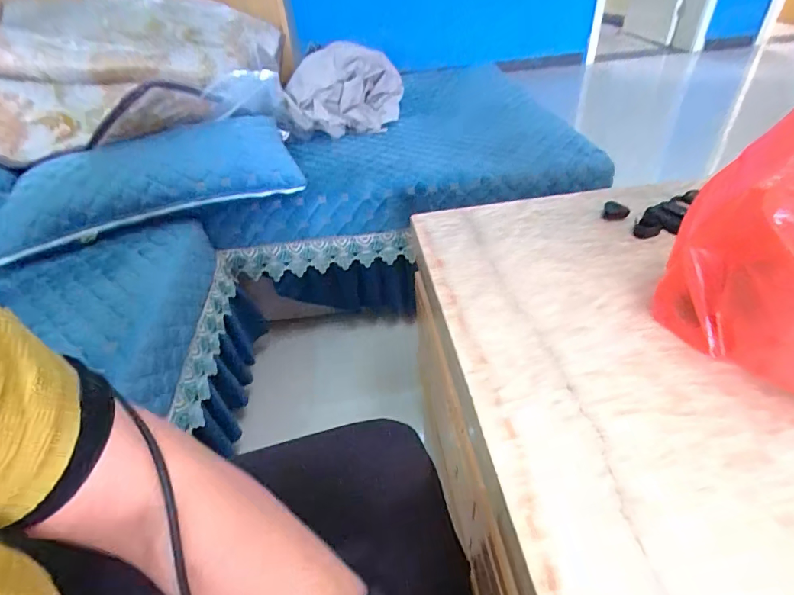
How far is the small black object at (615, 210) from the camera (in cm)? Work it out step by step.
Edges: (602, 211), (630, 211)
Physical span ≈ 4.5 cm
Span in the image = 630 − 602 = 28 px
Focal length ≈ 430 px
Distance from the camera = focal length × physical span ÷ span in the image = 430 × 4.5 ÷ 28 = 69.1 cm
